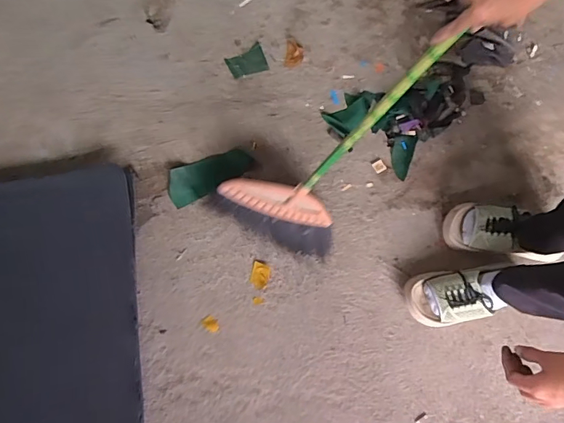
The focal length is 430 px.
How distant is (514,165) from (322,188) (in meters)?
0.421

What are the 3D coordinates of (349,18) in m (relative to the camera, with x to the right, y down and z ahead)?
(0.157, -0.449, 1.003)

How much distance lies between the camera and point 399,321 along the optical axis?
34.00 inches

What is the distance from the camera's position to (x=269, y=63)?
0.991 metres

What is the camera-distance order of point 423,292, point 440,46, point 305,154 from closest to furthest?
point 440,46 < point 423,292 < point 305,154

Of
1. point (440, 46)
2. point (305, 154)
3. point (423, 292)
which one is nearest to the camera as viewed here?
point (440, 46)

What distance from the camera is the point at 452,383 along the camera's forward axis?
2.741 ft

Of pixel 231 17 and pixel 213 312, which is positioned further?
pixel 231 17

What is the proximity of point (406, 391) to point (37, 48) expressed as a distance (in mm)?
1113

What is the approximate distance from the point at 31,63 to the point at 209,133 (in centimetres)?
46.1

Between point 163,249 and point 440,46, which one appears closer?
point 440,46

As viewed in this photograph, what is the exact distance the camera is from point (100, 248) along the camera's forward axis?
3.063ft

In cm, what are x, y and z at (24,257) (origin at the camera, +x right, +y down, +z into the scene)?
(-53.7, 9.7, 90.0)

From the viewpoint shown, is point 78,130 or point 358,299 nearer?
point 358,299

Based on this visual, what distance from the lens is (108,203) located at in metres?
0.917

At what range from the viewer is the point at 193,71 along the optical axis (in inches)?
38.80

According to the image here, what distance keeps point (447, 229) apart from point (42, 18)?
1040mm

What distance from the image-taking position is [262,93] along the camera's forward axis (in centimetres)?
98.0

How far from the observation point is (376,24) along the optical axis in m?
1.003

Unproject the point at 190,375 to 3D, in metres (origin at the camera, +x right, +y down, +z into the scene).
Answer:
(-0.182, 0.328, 0.860)

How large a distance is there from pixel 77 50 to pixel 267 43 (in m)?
0.444

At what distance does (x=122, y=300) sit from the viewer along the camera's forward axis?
3.089ft

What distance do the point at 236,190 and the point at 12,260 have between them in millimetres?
493
